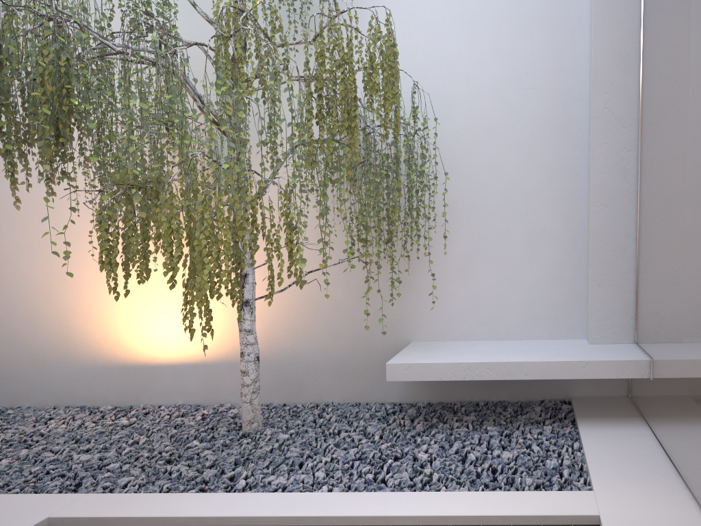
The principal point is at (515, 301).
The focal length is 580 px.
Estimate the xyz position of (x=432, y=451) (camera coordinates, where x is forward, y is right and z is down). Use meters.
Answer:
(2.94, -0.40, 0.76)

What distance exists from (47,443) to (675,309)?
3474 mm

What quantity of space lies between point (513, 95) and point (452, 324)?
1.52 meters

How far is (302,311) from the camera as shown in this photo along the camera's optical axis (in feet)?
12.7

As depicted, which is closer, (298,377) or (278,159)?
(278,159)

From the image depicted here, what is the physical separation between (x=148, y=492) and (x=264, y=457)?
54 centimetres

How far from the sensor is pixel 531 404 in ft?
12.4

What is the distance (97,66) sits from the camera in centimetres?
303

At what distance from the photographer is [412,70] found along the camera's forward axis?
145 inches

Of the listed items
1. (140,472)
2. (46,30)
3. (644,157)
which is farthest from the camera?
(644,157)

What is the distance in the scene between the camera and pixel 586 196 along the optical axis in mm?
3719

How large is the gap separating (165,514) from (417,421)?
1420 millimetres

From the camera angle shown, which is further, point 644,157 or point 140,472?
point 644,157

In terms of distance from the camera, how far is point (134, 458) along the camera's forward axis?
295cm

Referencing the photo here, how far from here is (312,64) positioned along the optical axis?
145 inches

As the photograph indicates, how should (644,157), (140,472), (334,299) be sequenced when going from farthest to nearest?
1. (334,299)
2. (644,157)
3. (140,472)

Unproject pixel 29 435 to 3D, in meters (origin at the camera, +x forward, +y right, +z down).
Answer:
(3.36, -2.80, 0.78)

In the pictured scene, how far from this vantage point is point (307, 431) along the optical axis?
10.8ft

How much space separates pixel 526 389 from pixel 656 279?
1.28 m

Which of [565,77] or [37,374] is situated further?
[37,374]

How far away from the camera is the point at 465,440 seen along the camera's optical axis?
3.13 metres

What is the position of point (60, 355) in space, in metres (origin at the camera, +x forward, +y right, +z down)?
(3.95, -3.10, 0.36)

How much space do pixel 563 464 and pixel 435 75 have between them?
8.29 ft
